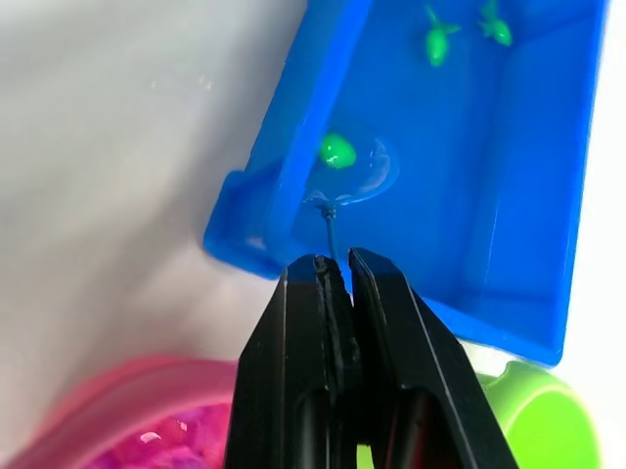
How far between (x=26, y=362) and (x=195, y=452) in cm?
8.2

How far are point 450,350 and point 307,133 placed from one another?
9.2 centimetres

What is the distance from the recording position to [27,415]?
0.517 ft

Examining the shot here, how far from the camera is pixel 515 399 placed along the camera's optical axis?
0.189m

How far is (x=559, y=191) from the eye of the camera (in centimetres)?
24.0

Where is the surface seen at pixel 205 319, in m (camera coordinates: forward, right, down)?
(0.197, -0.055, 0.046)

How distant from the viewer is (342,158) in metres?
0.211

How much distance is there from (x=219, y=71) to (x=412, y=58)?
0.131 metres

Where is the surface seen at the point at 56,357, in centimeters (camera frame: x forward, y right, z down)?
(16.7, -11.3, 5.5)

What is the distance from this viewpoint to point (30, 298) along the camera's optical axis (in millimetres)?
165

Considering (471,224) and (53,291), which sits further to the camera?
(471,224)

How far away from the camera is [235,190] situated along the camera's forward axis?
19.9cm

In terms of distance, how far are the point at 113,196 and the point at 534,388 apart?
0.762 feet

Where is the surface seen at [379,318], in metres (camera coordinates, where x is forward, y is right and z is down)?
(0.065, 0.011, 0.015)

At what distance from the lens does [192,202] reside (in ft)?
0.658

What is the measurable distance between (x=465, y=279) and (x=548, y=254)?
0.054 metres

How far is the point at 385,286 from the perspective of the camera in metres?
0.071

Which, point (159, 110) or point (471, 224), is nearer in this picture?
point (159, 110)

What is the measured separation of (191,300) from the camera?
7.69 inches

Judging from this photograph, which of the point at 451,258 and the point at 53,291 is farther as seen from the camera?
the point at 451,258

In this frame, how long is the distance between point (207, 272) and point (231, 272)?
0.012 m
